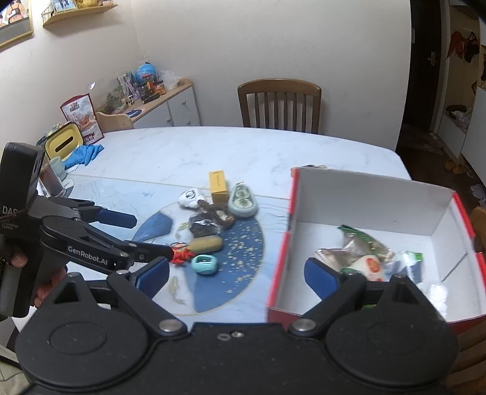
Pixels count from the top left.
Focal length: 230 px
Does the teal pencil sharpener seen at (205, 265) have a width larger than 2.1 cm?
Yes
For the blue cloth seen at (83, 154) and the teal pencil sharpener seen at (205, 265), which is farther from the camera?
The blue cloth
